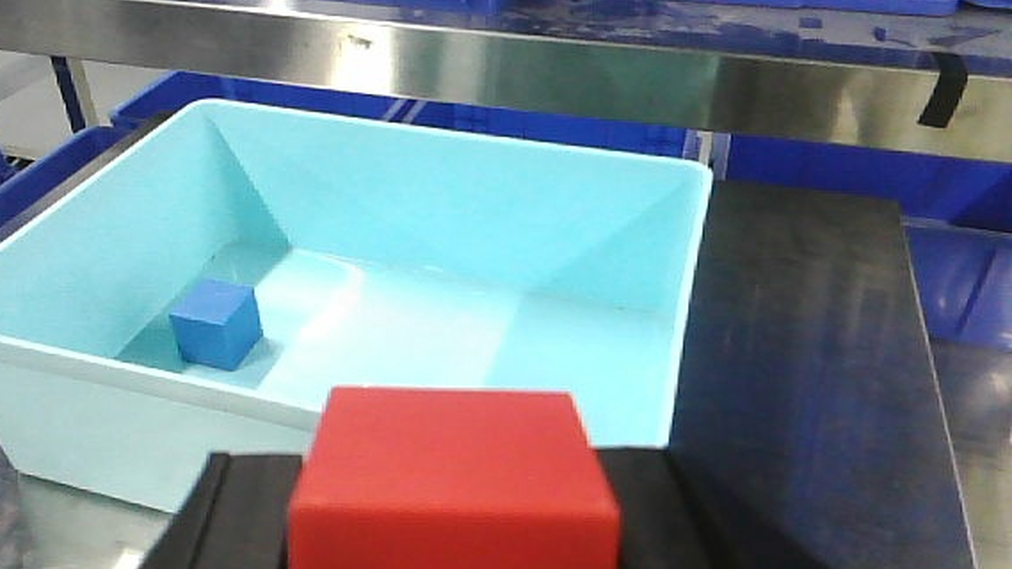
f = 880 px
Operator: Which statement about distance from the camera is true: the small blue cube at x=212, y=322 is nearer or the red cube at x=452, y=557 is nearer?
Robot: the red cube is nearer
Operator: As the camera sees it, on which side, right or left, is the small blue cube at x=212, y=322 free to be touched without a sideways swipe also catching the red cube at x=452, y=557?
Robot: left
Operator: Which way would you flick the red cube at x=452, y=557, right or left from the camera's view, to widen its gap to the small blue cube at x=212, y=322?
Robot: right
